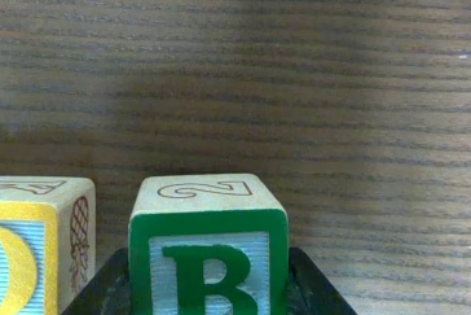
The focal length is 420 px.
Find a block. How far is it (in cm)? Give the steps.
Location: (207, 223)
Endpoints: (129, 267), (287, 264)
Apparent size = sqrt((287 - 129)**2 + (267 - 264)**2) = 158 px
Physical size ~ 2.9 cm
Distance = focal length * physical size / apparent size = 420 * 2.9 / 158 = 7.7 cm
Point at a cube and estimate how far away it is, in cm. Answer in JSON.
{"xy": [4, 230], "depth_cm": 8.3}
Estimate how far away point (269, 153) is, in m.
0.112
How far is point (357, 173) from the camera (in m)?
0.113
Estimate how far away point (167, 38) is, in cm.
11.1
